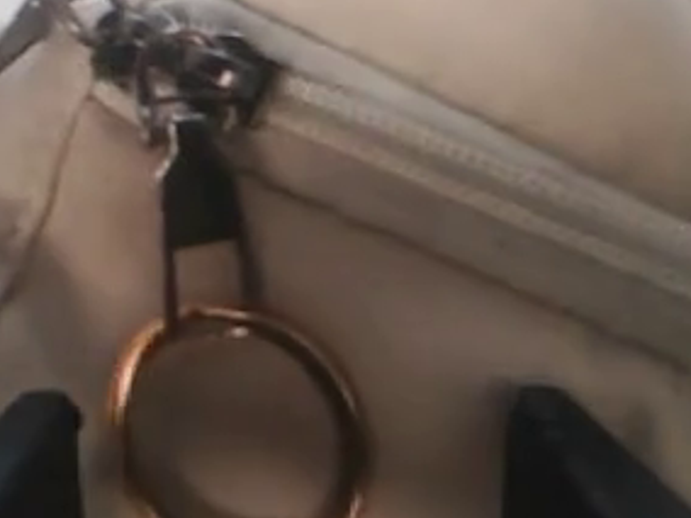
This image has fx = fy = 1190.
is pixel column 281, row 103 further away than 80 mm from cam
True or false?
true
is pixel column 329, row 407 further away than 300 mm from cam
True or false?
false
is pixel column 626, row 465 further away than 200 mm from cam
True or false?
false
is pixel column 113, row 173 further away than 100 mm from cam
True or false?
true
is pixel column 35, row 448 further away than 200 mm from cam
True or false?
false
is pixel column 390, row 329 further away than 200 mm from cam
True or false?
false
